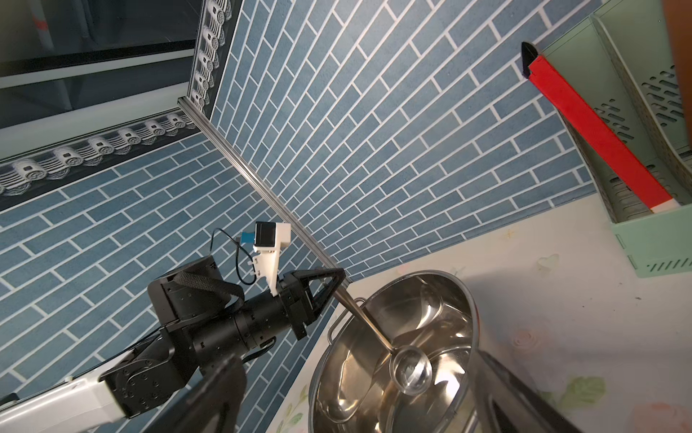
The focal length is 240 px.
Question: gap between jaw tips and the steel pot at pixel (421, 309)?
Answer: 36.5 cm.

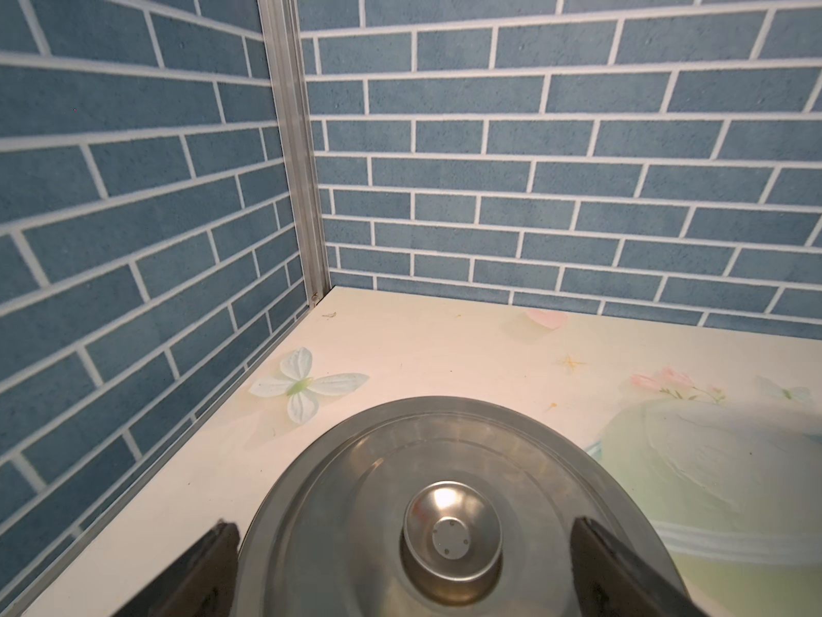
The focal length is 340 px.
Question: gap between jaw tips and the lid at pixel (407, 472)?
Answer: 18.1 cm.

